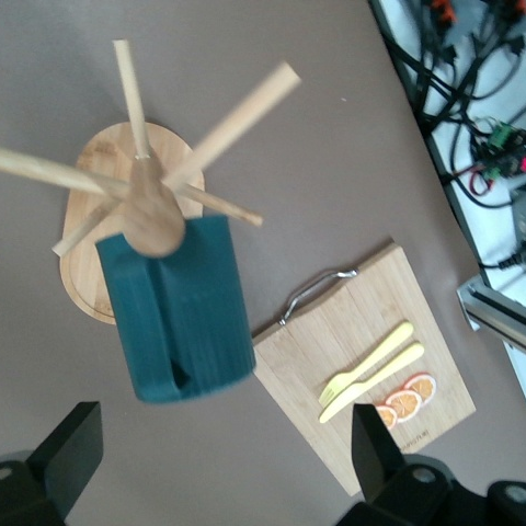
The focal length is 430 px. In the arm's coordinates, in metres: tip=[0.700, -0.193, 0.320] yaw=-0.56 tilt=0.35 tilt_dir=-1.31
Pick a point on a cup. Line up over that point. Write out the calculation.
Cup: at (183, 312)
Going straight down, the gripper lands at: (202, 350)
Gap right in the picture ≈ -0.008 m
Gap up in the picture ≈ 0.021 m
Picture right, in the arm's axes = (cos(yaw), sin(yaw)) = (cos(-0.56), sin(-0.56)) = (0.847, -0.531)
Picture up, in the arm's axes = (-sin(yaw), cos(yaw)) = (0.531, 0.847)
Move = gap right × picture right + gap up × picture up = -0.008 × (0.847, -0.531) + 0.021 × (0.531, 0.847) = (0.004, 0.022) m
Target = tip + move = (0.700, -0.193) + (0.004, 0.022) = (0.704, -0.171) m
Length of the move = √(0.004² + 0.022²) = 0.022 m
Lined up to begin with (within 0.02 m)? 0.022 ≥ 0.02, so no
